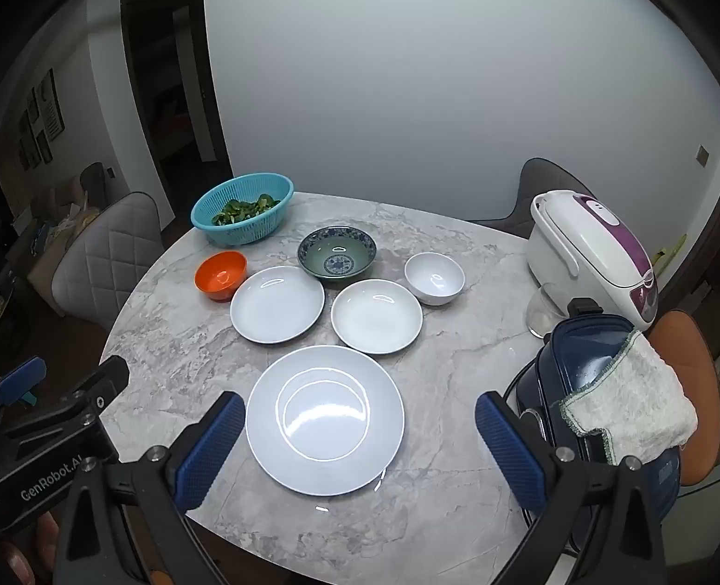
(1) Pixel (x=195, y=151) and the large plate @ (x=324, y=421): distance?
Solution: roughly 403.1 centimeters
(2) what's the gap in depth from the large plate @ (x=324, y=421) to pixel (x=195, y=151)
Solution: roughly 264.9 centimeters
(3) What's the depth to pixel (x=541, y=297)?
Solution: roughly 47.1 centimeters
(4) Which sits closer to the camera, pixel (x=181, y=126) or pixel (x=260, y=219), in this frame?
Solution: pixel (x=260, y=219)
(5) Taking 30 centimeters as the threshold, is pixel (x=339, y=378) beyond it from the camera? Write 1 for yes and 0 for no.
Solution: 1
